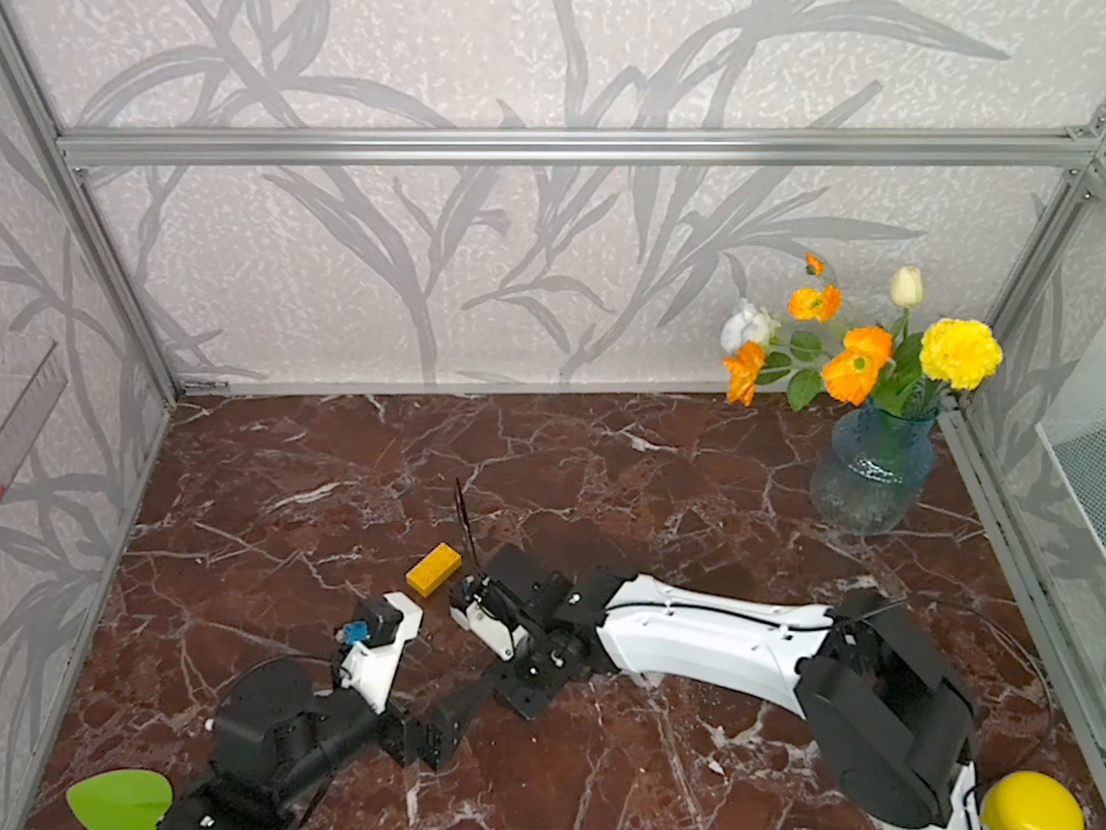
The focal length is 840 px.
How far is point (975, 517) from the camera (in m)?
1.096
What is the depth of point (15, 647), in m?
0.925
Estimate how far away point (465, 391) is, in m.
1.249
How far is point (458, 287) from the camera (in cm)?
114.1
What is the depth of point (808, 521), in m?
1.086
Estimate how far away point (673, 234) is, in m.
1.082
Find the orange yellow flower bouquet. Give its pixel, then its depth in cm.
(903, 367), 88.4 cm
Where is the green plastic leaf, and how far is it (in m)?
(100, 801), 0.850 m
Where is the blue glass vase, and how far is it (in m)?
(876, 467), 0.990 m
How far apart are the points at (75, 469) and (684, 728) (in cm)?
79.5
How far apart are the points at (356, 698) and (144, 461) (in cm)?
69.9
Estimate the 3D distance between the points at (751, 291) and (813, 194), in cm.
15.6
